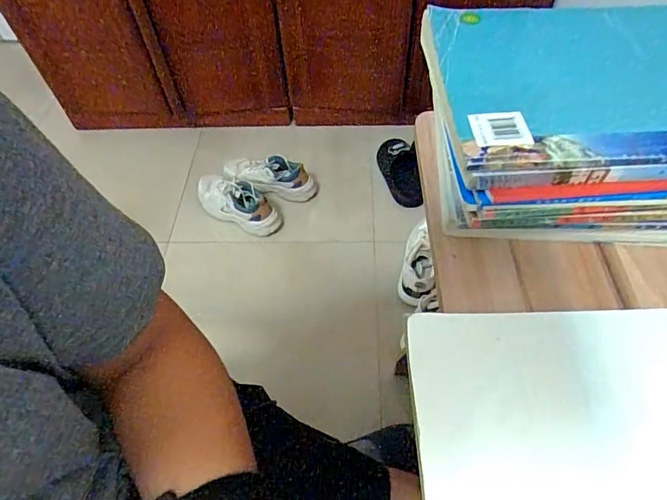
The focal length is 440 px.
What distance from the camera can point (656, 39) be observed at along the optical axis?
0.432 meters

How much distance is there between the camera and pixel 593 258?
1.182 feet

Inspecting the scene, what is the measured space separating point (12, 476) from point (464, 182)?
0.323 metres

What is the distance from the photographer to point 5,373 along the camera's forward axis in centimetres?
22.4

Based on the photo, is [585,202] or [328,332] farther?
[328,332]

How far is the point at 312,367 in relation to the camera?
1100 millimetres

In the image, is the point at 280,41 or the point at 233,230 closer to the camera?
the point at 280,41

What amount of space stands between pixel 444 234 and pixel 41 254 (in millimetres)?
287

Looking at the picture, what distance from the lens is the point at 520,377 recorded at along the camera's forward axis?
0.303 meters

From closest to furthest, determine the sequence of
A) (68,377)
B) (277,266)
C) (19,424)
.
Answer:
1. (19,424)
2. (68,377)
3. (277,266)

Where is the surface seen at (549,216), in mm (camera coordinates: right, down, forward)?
(165, -25, 330)

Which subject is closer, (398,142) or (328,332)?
(328,332)

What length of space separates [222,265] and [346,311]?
1.239 ft

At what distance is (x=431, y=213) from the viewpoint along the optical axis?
1.303 ft

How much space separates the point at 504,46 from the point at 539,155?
18.8 cm

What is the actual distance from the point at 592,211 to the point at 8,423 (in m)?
0.393

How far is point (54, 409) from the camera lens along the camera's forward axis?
26.2cm

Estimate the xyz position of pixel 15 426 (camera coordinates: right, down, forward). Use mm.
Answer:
(-166, 92, 237)

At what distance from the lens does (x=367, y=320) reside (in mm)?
1182

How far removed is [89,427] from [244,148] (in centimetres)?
133.2

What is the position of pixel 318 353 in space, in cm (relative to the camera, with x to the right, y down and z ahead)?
(-3.8, 26.4, 111.8)

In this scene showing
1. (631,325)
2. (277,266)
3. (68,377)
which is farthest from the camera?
(277,266)

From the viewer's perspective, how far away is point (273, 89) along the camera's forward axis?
126.1cm
